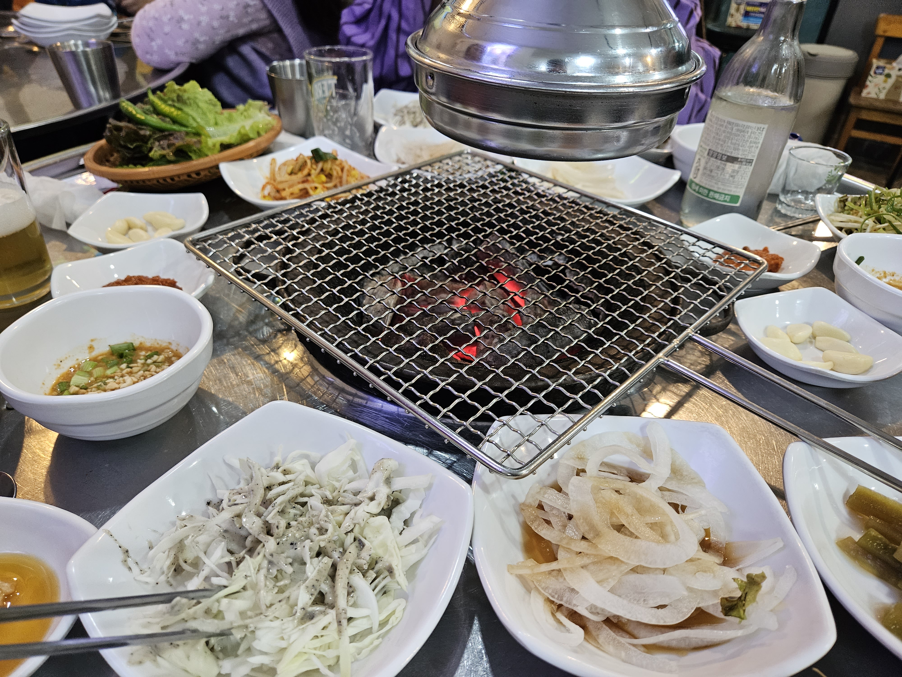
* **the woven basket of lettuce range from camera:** 67 centimeters.
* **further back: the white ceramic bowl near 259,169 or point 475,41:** The white ceramic bowl near 259,169.
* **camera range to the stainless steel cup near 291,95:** 77 centimeters.
